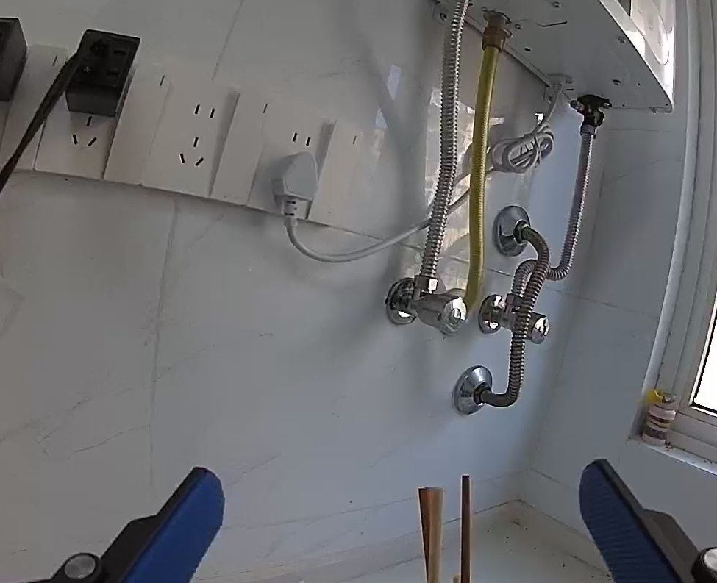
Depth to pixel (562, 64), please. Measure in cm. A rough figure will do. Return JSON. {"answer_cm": 45}
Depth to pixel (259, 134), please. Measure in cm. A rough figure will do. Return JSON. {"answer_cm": 34}
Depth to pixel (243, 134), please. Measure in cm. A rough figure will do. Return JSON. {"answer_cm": 33}
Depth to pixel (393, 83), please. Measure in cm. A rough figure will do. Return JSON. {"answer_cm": 41}
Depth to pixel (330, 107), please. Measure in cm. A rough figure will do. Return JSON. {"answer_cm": 38}
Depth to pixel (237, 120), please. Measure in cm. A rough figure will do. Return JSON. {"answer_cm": 33}
